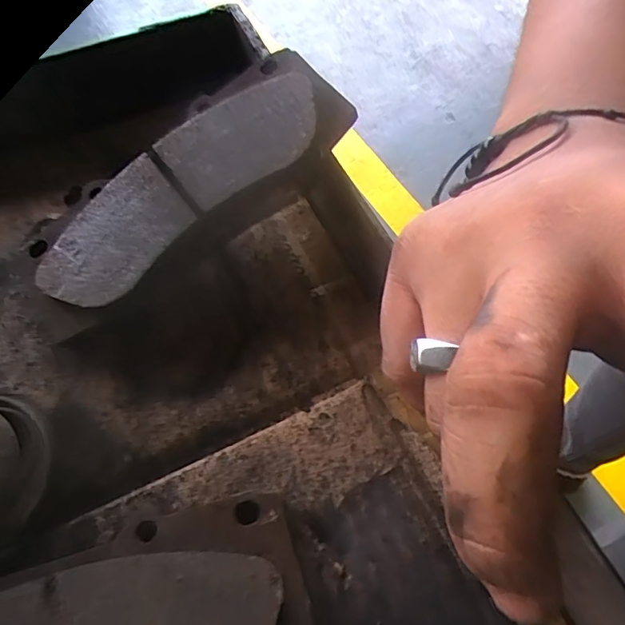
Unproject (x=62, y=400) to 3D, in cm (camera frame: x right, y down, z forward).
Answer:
(-9.2, 3.2, 18.6)

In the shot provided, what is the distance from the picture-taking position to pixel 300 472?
0.581 ft

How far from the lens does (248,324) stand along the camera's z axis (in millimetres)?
202

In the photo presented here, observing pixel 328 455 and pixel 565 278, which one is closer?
pixel 565 278

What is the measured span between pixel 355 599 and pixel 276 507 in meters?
0.04

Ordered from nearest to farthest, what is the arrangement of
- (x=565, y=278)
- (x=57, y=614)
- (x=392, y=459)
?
(x=565, y=278)
(x=57, y=614)
(x=392, y=459)

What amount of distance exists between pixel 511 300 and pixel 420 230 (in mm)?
51

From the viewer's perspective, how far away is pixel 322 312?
208 millimetres

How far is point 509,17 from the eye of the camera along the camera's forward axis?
65.19 inches

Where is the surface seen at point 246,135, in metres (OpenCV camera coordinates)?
(-0.025, -0.066, 0.191)

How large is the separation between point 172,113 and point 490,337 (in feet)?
0.74

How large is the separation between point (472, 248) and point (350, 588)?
11.3 cm

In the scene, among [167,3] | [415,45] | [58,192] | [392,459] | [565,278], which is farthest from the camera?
[167,3]

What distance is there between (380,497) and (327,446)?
0.03 m

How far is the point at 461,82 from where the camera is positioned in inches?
57.19

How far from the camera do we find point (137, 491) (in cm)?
17.5

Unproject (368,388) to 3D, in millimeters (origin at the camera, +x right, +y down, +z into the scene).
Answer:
(21, 29, 191)

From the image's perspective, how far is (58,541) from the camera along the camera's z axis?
16.8cm

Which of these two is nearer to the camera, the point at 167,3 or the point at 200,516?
the point at 200,516

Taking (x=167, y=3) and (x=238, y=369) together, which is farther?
(x=167, y=3)

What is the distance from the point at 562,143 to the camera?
0.16 meters

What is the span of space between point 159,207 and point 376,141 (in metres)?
1.34

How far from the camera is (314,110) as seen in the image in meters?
0.19
